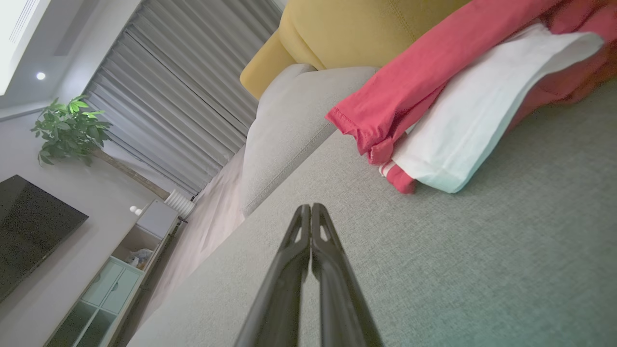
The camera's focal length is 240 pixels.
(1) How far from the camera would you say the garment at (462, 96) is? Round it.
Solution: Measured from the camera, the garment at (462, 96) is 16 cm away.
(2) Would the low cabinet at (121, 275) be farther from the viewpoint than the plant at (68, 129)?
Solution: No.
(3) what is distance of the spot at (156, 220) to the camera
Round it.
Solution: Along the camera's viewing axis, the spot at (156, 220) is 265 cm out.
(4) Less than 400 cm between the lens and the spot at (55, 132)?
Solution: Yes.
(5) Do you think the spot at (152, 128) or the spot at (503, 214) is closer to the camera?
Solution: Comparing the spot at (152, 128) and the spot at (503, 214), the smaller distance from the camera belongs to the spot at (503, 214).
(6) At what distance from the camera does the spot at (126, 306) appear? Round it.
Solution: Along the camera's viewing axis, the spot at (126, 306) is 185 cm out.
